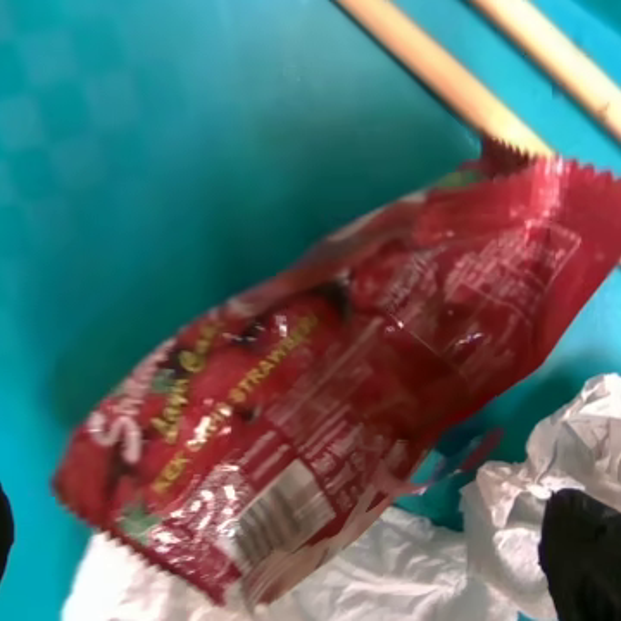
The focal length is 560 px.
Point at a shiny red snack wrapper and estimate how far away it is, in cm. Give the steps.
Position in the image: (250, 447)
Opposite edges: (139, 552), (556, 159)
Apparent span = sqrt((556 - 139)^2 + (552 - 159)^2) = 573 px
Real span ≈ 11.0 cm
Depth = focal length * real span / apparent span = 560 * 11.0 / 573 = 10.8 cm
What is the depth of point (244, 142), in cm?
13.2
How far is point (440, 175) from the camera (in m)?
0.13
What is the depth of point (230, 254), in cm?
14.0
